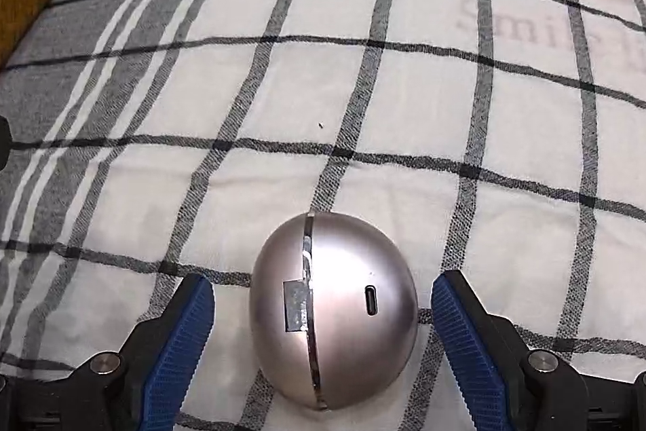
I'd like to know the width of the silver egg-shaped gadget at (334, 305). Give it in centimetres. Just about 5.0 cm.
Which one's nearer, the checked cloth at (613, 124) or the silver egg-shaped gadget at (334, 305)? That's the silver egg-shaped gadget.
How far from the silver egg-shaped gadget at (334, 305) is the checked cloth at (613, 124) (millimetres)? It comes to 146 mm.
